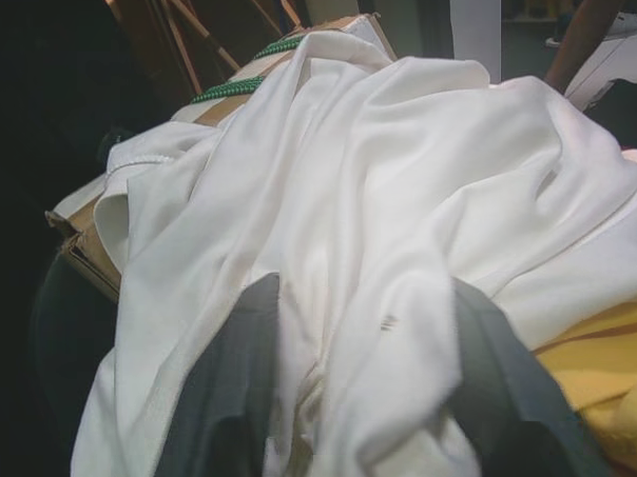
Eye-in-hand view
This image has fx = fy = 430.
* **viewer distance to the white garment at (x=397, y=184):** 12 centimeters
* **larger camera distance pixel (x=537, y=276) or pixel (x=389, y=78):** Pixel (x=389, y=78)
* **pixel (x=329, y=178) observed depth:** 13 centimeters
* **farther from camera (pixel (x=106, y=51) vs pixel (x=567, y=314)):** Pixel (x=106, y=51)
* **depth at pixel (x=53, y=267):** 29 centimeters
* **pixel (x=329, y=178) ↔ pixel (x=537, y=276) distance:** 6 centimeters
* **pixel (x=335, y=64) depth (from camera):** 19 centimeters
